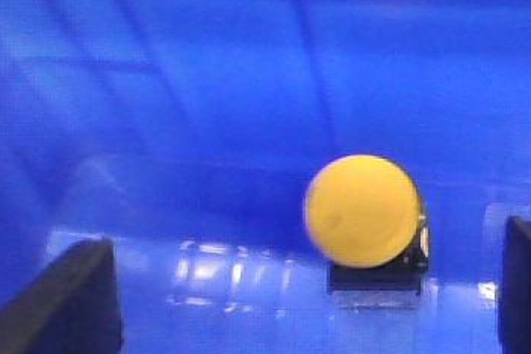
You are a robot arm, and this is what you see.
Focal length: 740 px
* **the yellow button lateral offset from jaws (centimetres):** right by 1.9
* **fingers to the yellow button forward along the approach axis (centimetres):** 11.8
